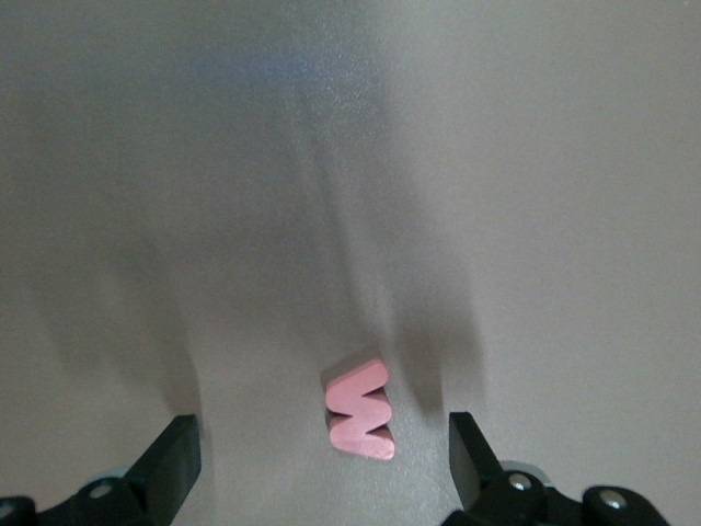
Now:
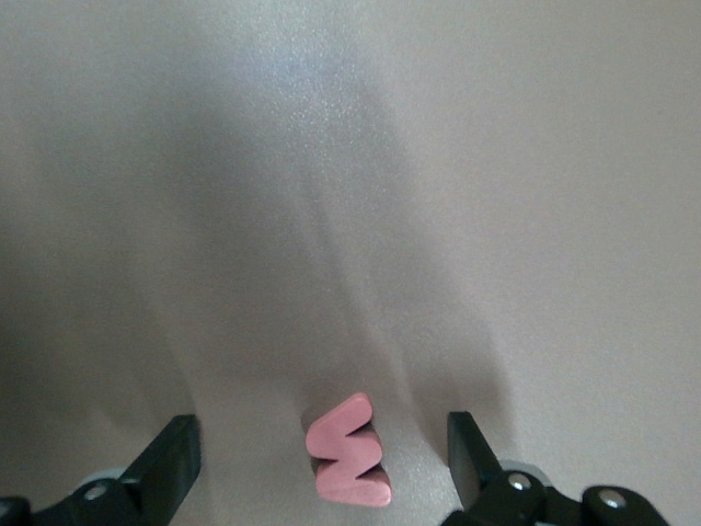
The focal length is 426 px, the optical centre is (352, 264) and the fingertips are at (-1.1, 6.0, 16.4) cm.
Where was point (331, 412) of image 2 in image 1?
[349, 374]
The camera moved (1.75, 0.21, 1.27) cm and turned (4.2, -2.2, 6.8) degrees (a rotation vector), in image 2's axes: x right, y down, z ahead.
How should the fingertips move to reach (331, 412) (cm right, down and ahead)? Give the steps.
In image 1: (349, 374)
Lens distortion: small
With the camera's turn undone = (349, 374) rotated by (-4.2, 2.2, -6.8) degrees = (381, 407)
Disparity in x = 381 - 331 = 50 px
Pixels from centre = 381 - 352 = 29 px
Depth = (focal length * move right - pixels from centre * move ahead) / disparity = (426 * 1.75 - 29 * 1.27) / 50 = (745.5 - 36.83) / 50 = 708.67 / 50 = 14.2 cm
Right of the camera = (x - centre x) * depth / focal length = (331 - 352) * 14.2 / 426 = -0.7 cm
Down from the camera = (y - centre y) * depth / focal length = (412 - 264) * 14.2 / 426 = 4.9 cm
From the fingertips = (right, down, depth) - fingertips = (-0.7, 4.9, 14.2) - (-1.1, 6.0, 16.4) = (0.4, -1.1, -2.2) cm
Would the fingertips close on that exact spot? maybe
